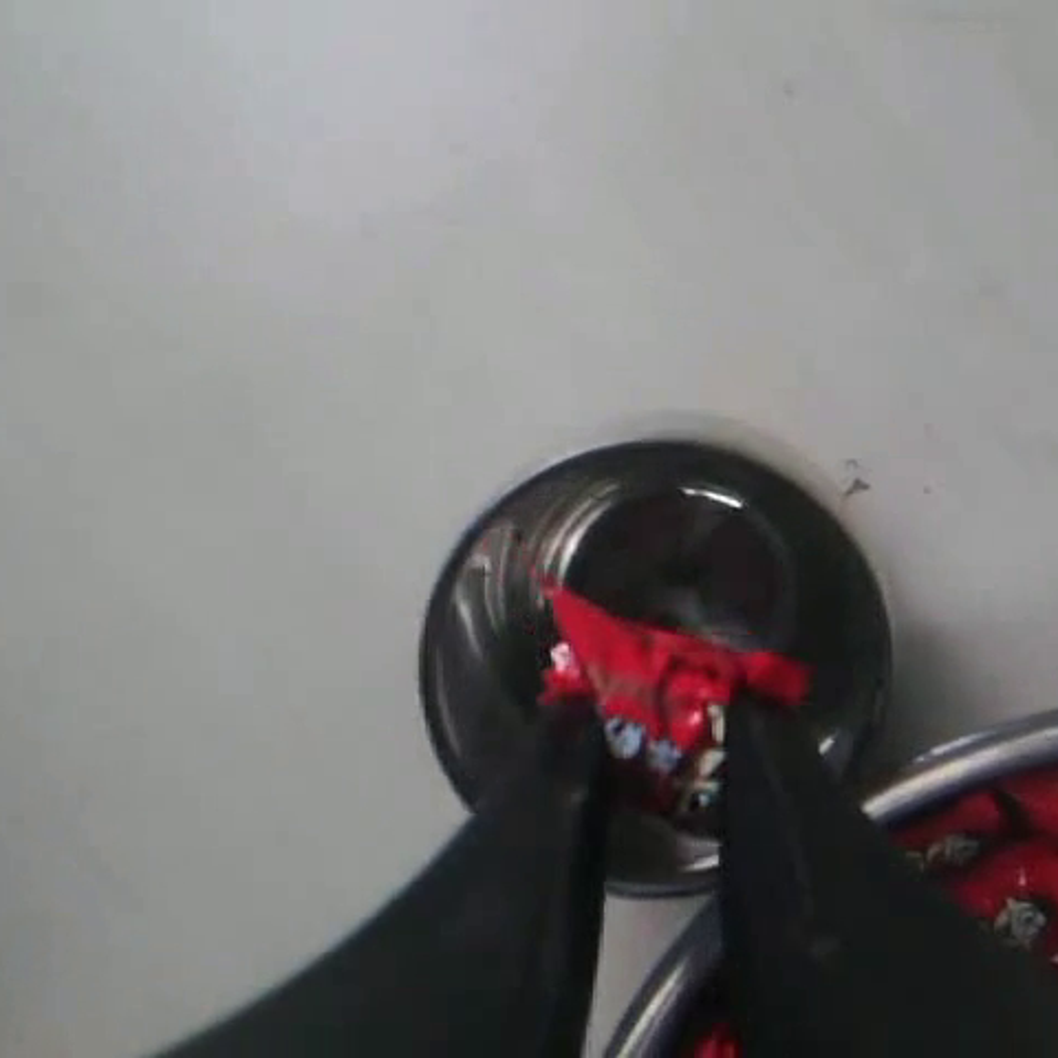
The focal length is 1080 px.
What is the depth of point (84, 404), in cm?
23.9
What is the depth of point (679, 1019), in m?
0.20
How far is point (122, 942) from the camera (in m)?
0.24
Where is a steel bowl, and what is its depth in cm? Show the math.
Location: (752, 589)
Edges: (423, 633), (880, 595)
Apparent span = √((880 − 423)² + (633 − 595)²) = 459 px
Physical span ≈ 6.7 cm
Depth = focal length × physical span ÷ apparent span = 1080 × 6.7 ÷ 459 = 15.8 cm
